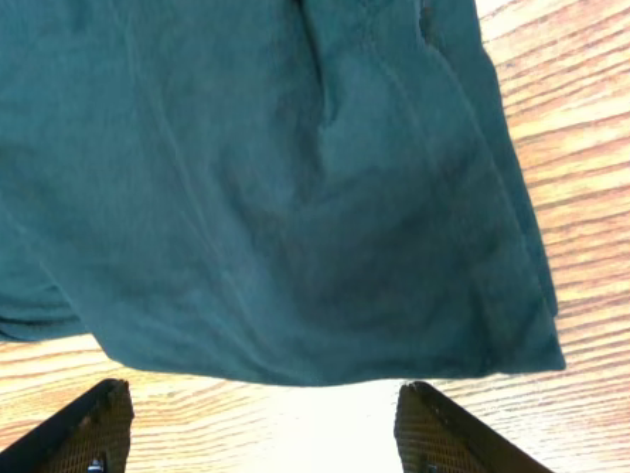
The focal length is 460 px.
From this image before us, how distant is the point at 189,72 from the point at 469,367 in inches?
6.77

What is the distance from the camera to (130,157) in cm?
20.3

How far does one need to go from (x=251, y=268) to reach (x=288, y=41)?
9.6 cm

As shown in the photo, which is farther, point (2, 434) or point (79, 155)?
point (2, 434)

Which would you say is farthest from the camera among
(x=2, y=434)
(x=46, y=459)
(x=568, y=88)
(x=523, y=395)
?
(x=2, y=434)

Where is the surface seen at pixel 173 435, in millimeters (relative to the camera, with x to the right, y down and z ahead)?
(-75, 106, 236)

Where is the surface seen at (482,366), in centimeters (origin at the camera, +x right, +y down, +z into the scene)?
(6.9, 5.4, 20.0)

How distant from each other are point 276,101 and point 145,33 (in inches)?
2.56

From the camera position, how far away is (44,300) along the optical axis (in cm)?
22.9

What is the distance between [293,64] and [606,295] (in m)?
0.15

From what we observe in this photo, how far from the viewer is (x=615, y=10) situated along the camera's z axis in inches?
6.51

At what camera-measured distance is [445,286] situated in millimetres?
195

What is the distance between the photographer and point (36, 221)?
21.9 cm

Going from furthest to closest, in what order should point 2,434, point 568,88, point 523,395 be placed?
point 2,434, point 523,395, point 568,88

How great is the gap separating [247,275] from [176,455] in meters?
0.11

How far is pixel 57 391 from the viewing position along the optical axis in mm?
242

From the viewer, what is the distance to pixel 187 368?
224 mm

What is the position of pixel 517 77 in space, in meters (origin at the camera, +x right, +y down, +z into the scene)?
(0.072, -0.057, 0.174)

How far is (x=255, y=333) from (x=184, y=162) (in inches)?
3.36

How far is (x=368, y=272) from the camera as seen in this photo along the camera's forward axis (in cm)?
19.9

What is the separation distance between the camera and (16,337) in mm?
235

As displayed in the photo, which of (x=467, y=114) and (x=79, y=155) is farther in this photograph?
(x=79, y=155)

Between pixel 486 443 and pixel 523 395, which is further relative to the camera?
pixel 523 395
